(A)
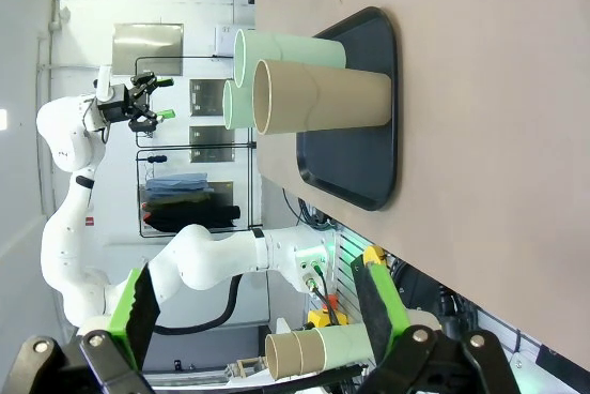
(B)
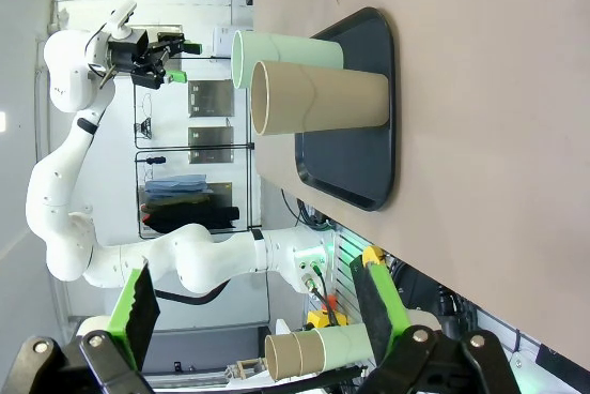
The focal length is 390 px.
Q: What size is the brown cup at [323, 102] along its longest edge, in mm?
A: 167
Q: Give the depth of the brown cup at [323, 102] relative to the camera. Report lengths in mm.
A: 413
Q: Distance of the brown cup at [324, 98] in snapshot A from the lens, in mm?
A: 411
